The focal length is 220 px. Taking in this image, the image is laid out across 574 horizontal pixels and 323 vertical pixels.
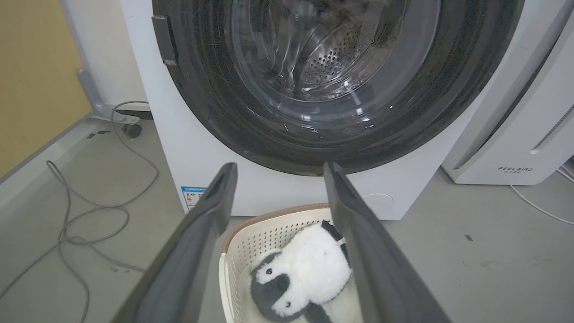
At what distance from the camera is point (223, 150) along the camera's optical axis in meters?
0.448

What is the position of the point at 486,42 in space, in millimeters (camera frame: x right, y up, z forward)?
(283, 159, 288)

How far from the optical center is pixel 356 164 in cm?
42.1

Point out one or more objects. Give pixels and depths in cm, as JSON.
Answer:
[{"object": "door", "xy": [314, 89], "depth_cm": 41.2}, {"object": "white appliance", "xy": [516, 134], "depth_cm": 62.0}]

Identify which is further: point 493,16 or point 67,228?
point 67,228

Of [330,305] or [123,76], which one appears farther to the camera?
[123,76]

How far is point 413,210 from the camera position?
69.4 cm

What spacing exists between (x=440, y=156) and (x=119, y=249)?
2.605 ft

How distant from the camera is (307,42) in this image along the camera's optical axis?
14.35 inches

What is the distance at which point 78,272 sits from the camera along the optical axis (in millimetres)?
486

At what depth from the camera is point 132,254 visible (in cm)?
53.1

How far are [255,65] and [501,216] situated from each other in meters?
0.911

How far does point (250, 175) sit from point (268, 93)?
189mm

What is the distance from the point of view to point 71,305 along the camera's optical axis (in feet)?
1.423

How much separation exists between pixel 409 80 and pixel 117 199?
81.7 cm

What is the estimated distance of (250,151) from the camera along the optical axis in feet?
1.339

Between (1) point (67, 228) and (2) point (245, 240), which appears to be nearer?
(2) point (245, 240)

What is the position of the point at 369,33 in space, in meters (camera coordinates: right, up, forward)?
(0.140, 0.201, 0.353)
